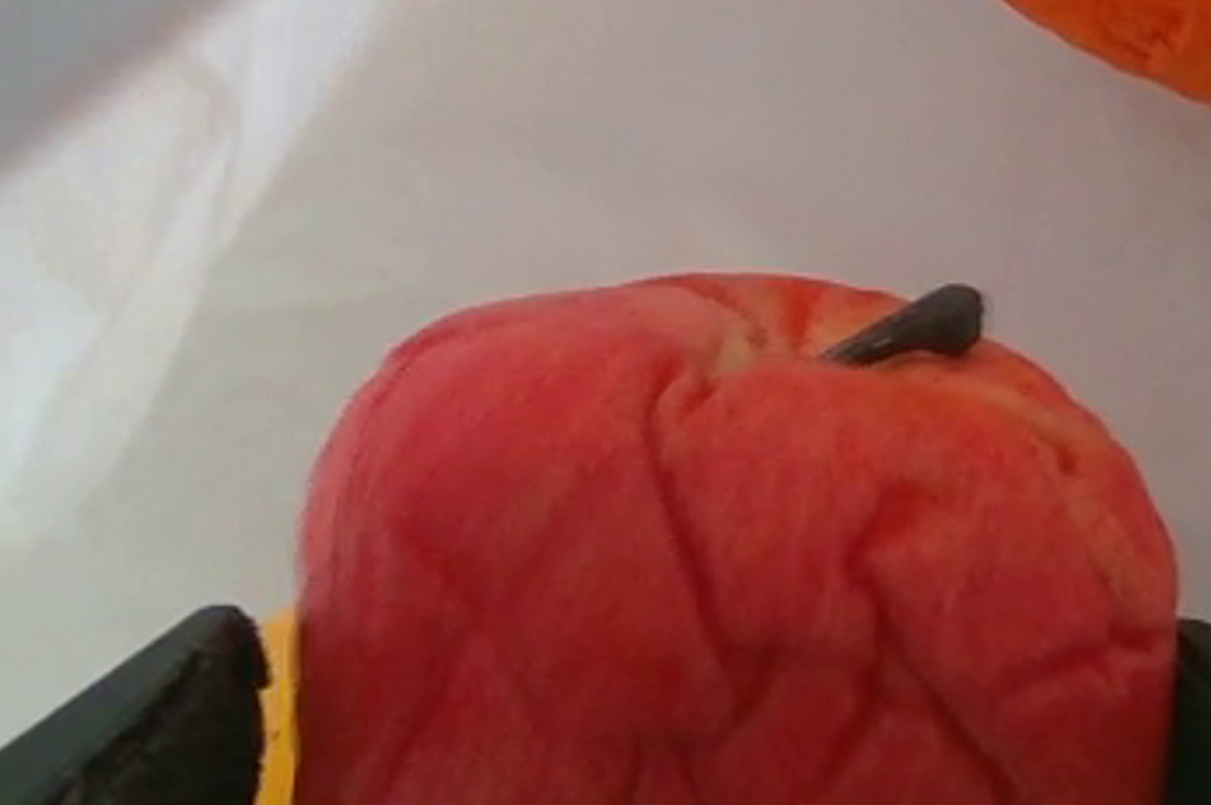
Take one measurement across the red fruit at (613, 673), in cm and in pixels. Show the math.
Physical size ≈ 5.4 cm
Opposite edges: (299, 673), (1170, 673)
Apparent size = 1170 - 299 = 871 px
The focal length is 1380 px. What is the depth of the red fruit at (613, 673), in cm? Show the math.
Distance from the camera = focal length × physical size / apparent size = 1380 × 5.4 / 871 = 8.6 cm
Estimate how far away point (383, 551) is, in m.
0.08
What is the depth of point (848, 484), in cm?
8.2
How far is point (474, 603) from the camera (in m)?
0.08
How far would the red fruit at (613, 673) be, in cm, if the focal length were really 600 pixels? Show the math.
Distance from the camera = focal length × physical size / apparent size = 600 × 5.4 / 871 = 3.7 cm
